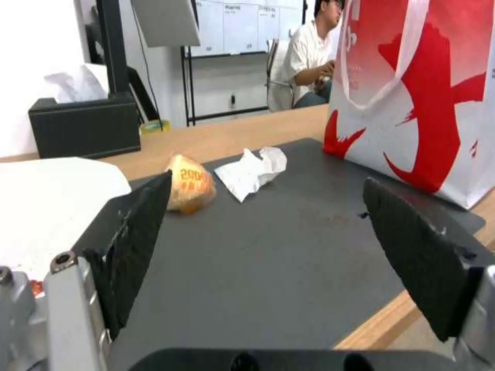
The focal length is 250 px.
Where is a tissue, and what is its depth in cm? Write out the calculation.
Location: (251, 170)
Edge pixels: (242, 153), (264, 185)
Size in the image = sqrt((264 - 242)**2 + (185 - 153)**2) = 39 px
Actual size ~ 7.8 cm
Distance = focal length * actual size / size in the image = 250 * 7.8 / 39 = 50.0 cm
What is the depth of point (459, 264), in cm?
7.3
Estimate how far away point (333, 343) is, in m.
0.232
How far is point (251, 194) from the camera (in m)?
0.446
